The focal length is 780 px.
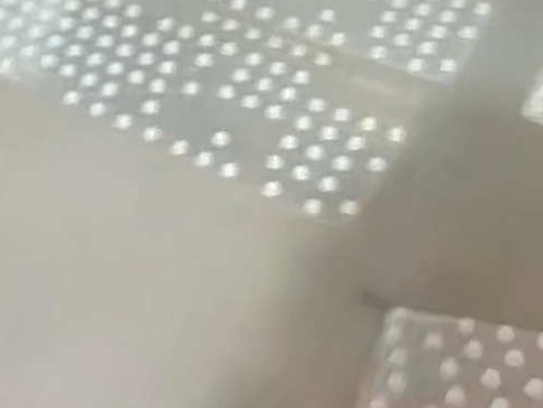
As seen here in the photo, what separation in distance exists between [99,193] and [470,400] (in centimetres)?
24.6

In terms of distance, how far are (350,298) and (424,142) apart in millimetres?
121

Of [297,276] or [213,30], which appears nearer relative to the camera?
[297,276]

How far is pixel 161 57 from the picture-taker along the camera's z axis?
0.548 meters

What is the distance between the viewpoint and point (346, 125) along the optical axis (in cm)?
50.6

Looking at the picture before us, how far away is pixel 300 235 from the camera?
0.459 m

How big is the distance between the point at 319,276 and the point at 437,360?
0.270 ft

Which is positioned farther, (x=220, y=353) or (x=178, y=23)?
(x=178, y=23)

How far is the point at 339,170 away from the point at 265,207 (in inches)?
2.08

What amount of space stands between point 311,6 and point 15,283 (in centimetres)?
29.4

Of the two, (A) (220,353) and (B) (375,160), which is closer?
(A) (220,353)

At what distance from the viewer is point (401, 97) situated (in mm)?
517

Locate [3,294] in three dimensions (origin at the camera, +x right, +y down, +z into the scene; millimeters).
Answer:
(-150, 51, 433)

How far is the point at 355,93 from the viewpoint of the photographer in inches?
20.58

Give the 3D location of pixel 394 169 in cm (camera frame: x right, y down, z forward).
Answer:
(7.4, -2.1, 48.3)

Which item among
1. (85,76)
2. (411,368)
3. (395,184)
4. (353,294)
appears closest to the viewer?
(411,368)

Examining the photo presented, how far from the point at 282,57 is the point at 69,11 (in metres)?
0.168

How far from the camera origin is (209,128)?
0.508 meters

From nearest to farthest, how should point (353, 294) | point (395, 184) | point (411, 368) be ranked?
point (411, 368)
point (353, 294)
point (395, 184)

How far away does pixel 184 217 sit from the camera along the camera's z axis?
18.52 inches

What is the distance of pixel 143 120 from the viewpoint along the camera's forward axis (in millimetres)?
510

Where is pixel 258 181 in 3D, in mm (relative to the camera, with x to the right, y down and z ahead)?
(-8, -14, 482)

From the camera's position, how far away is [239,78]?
536 millimetres
